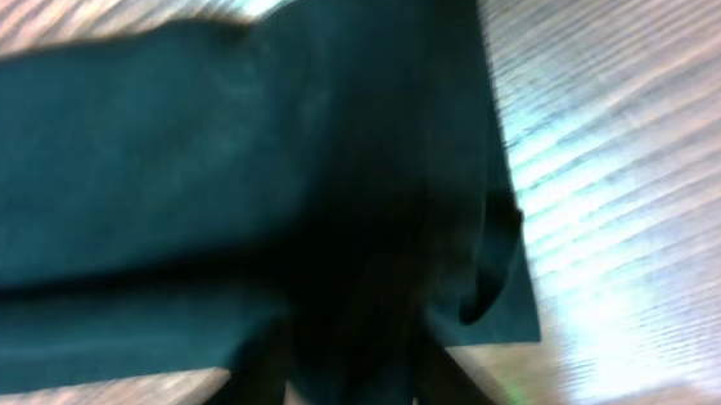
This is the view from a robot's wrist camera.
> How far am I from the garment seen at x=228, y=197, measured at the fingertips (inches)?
about 3.5 inches
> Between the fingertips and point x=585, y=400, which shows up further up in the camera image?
the fingertips
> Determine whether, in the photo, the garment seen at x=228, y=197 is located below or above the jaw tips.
above
